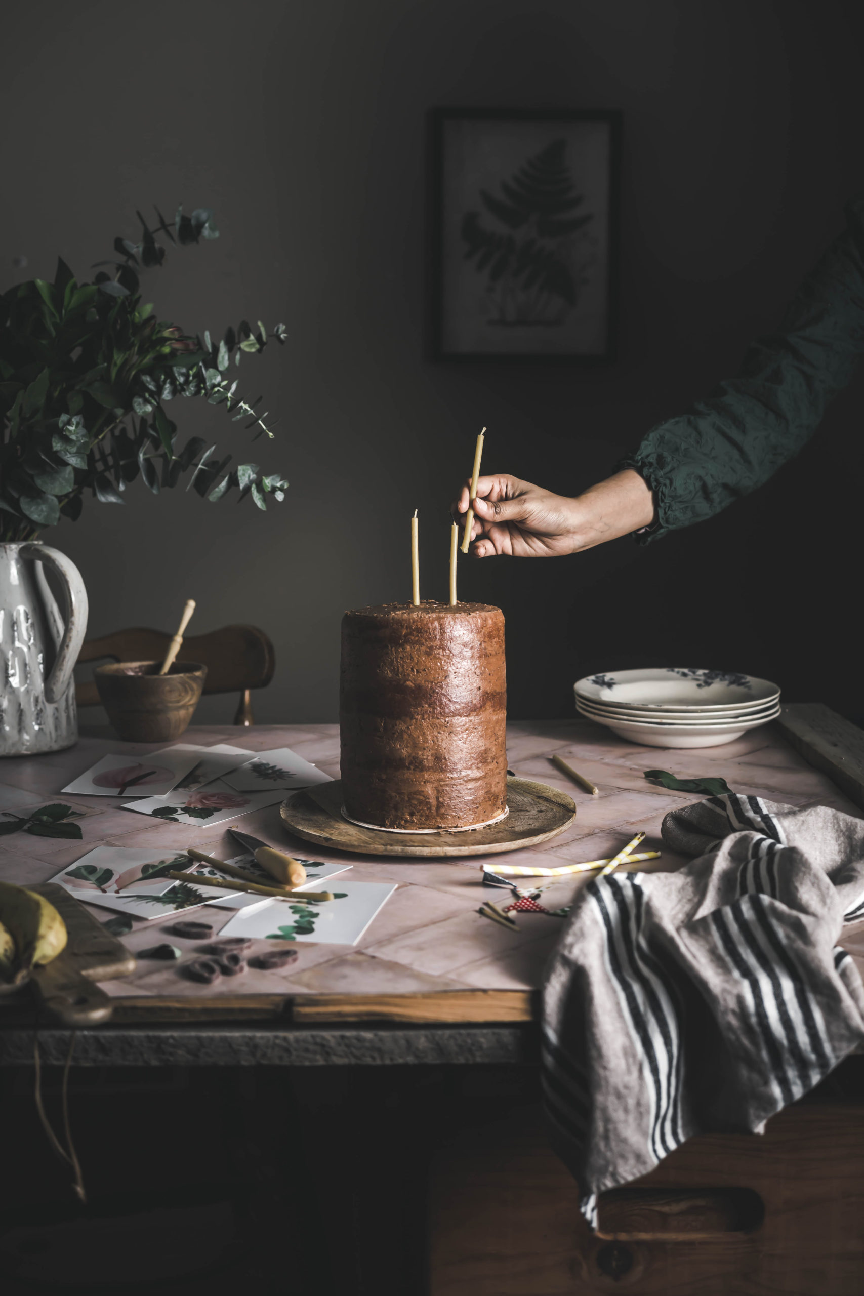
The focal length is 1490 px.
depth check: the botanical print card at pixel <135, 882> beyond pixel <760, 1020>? yes
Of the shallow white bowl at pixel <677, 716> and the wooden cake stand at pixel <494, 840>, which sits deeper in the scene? the shallow white bowl
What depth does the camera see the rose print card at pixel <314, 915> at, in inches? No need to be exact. 49in
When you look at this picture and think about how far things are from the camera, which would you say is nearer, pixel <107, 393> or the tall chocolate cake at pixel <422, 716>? the tall chocolate cake at pixel <422, 716>
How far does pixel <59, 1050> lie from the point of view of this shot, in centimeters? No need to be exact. 110cm
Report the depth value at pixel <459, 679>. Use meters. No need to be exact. 1.40m
